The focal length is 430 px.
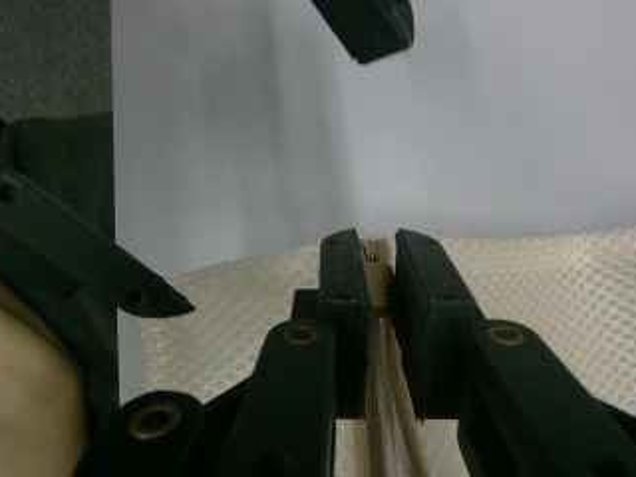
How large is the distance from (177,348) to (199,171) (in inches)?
2.88

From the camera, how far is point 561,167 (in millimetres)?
166

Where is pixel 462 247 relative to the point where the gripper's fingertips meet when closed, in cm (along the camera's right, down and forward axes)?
(3.9, -0.3, 4.5)

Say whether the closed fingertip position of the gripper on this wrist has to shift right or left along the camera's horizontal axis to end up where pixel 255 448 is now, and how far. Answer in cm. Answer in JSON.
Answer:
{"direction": "left", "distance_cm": 2.1}

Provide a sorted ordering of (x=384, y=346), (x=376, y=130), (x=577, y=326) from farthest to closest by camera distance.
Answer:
(x=376, y=130) → (x=577, y=326) → (x=384, y=346)

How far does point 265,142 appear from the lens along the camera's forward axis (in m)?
0.173

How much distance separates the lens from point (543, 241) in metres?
0.155

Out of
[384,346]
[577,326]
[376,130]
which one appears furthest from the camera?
[376,130]

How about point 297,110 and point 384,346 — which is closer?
point 384,346

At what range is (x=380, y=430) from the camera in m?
0.097

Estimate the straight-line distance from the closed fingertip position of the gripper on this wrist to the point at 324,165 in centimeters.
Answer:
6.9

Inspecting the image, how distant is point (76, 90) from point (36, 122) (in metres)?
0.639

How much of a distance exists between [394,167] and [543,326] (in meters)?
0.080

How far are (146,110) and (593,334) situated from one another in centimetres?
18.9

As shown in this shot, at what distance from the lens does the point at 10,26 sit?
0.853m

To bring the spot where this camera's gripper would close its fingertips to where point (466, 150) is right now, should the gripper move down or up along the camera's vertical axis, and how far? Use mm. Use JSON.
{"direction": "up", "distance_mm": 42}

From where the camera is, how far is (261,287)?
0.135 m

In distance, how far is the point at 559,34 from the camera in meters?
0.178

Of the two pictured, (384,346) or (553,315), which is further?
(553,315)

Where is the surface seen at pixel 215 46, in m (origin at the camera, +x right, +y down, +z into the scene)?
(-0.042, -0.080, 0.182)

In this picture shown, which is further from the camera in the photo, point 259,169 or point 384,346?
point 259,169

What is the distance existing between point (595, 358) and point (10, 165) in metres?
0.304

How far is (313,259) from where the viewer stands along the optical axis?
13.9 cm

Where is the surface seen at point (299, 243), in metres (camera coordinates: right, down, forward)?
(-0.007, 0.002, 0.165)

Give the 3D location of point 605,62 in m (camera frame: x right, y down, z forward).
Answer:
(0.121, -0.074, 0.175)

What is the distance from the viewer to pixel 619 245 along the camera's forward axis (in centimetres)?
14.6
